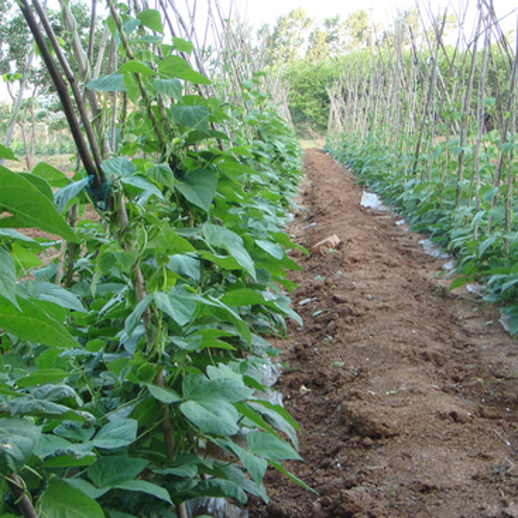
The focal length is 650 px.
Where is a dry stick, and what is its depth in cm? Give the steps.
Position in the image: (479, 127)
Opposite edges: (476, 237), (482, 9)
Apparent size = √((482 − 476)² + (237 − 9)²) = 228 px
Physical size ≈ 170.0 cm
Distance from the camera = focal length × physical size / apparent size = 650 × 170.0 / 228 = 484.6 cm
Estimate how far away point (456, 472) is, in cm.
259.8
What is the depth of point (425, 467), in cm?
261.9
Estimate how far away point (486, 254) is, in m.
4.23
